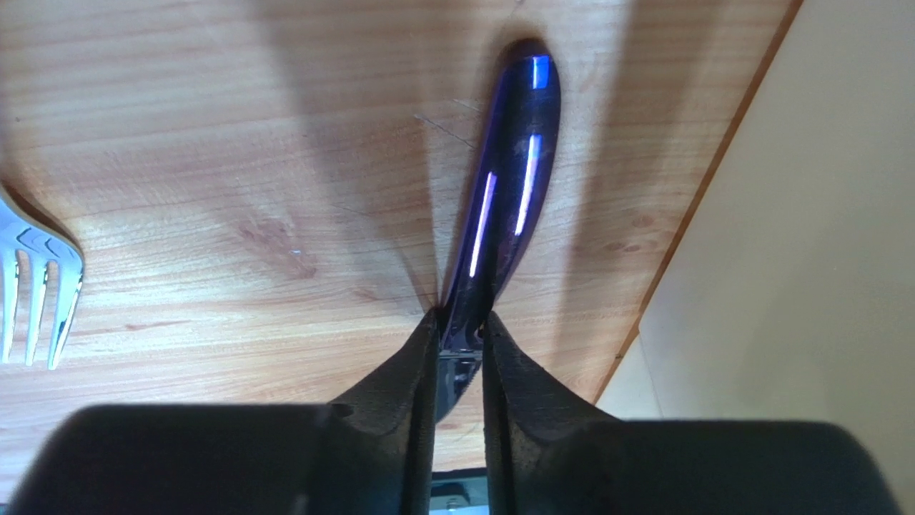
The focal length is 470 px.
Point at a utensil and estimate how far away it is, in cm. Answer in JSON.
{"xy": [522, 127], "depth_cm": 8.6}
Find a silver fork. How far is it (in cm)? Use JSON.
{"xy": [26, 237], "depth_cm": 10.4}
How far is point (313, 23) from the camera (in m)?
0.071
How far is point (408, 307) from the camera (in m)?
0.145
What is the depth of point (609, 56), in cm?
7.9
